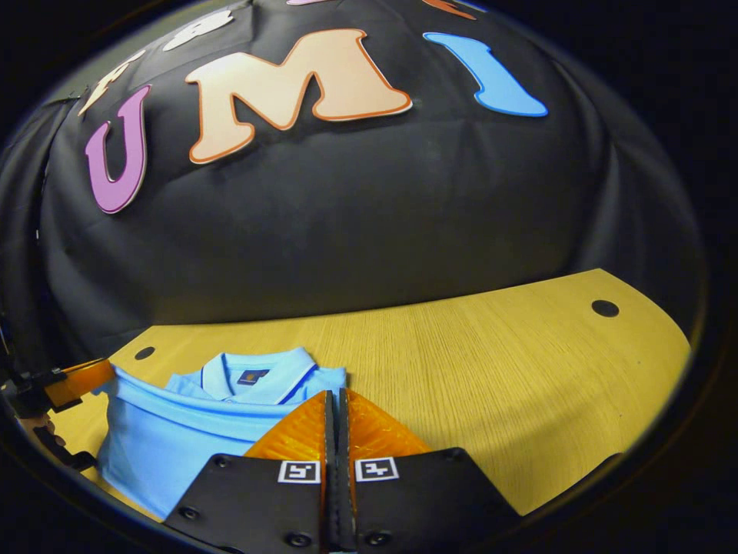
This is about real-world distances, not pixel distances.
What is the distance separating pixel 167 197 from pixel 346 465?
487 millimetres

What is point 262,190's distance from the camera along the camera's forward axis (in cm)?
33.1

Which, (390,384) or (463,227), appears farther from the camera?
(463,227)

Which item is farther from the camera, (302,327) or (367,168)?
(302,327)

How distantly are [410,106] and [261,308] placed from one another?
1.567 ft

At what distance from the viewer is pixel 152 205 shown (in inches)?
11.78

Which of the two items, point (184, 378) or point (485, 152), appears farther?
point (485, 152)

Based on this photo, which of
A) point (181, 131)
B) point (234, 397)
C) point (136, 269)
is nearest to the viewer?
point (234, 397)

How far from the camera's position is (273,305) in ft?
1.344

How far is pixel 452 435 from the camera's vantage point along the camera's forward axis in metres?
0.160

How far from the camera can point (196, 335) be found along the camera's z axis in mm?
385

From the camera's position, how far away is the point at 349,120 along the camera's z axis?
1.000 ft

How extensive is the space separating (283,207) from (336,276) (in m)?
0.151

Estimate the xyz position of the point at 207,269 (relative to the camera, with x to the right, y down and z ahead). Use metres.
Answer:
(-0.283, -0.017, 0.368)

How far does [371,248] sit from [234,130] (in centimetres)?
32.0

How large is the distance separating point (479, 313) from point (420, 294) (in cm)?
11.0

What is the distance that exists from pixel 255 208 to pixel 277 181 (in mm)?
59

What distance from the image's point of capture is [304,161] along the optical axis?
1.058 feet

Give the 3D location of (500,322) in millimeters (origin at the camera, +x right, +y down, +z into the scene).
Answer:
(191, 71, 311)

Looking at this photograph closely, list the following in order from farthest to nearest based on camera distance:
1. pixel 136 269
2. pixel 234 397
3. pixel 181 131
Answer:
pixel 136 269 > pixel 181 131 > pixel 234 397

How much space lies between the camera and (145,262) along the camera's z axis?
0.332 meters

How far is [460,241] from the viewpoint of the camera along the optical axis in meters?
0.383

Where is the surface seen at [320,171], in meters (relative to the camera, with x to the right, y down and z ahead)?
(-0.067, -0.179, 0.330)
